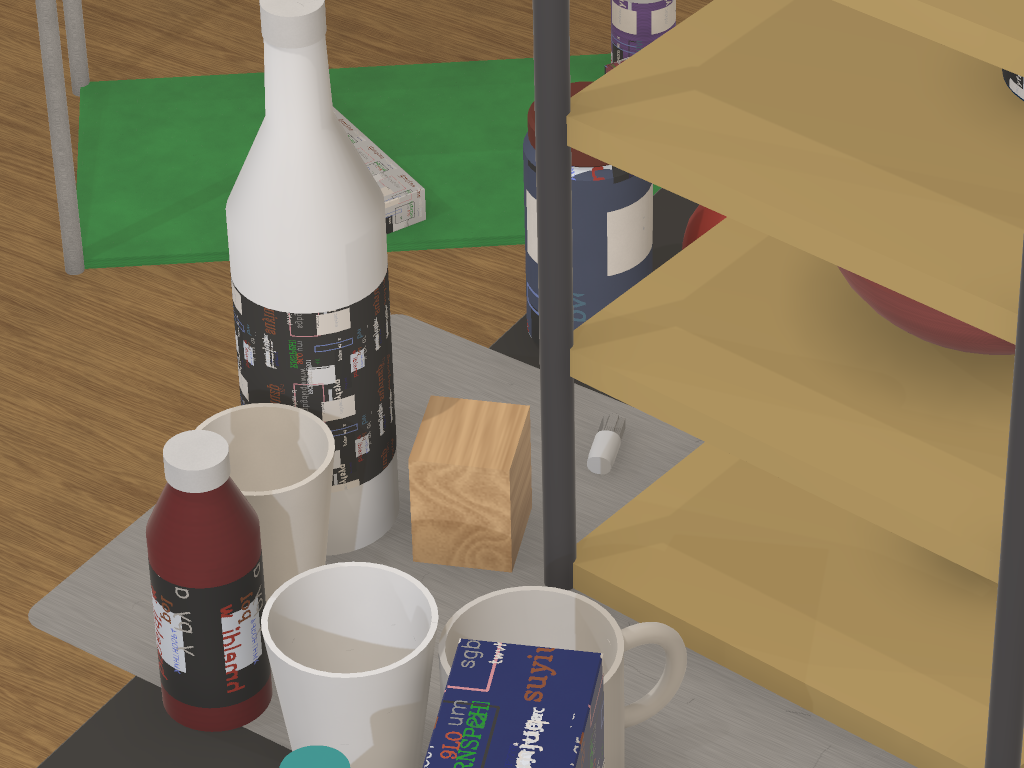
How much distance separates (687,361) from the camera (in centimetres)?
180.7

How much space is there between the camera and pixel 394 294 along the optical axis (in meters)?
3.487

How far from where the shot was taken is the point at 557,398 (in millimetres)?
1830

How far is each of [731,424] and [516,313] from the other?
66.79 inches

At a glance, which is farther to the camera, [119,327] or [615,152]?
[119,327]

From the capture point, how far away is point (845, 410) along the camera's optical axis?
177.5cm

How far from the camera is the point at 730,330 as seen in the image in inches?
71.87

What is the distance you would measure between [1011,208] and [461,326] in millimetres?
1793

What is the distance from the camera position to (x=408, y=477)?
1.977 meters

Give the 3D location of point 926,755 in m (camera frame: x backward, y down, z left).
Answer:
(-1.789, 0.172, -0.192)

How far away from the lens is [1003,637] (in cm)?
170.2

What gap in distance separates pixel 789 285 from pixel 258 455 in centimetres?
27.1

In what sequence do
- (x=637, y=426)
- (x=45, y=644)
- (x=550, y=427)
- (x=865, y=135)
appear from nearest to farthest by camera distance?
1. (x=865, y=135)
2. (x=550, y=427)
3. (x=637, y=426)
4. (x=45, y=644)

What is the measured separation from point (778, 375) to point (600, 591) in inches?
6.43

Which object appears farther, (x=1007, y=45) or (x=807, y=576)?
(x=807, y=576)

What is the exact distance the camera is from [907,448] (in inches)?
68.96

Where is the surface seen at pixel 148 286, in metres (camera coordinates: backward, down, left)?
(-3.504, -0.088, 0.329)

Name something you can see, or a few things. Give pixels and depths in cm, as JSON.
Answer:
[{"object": "bottle", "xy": [207, 589], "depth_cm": 177.4}, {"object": "plug", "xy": [606, 444], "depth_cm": 197.6}]
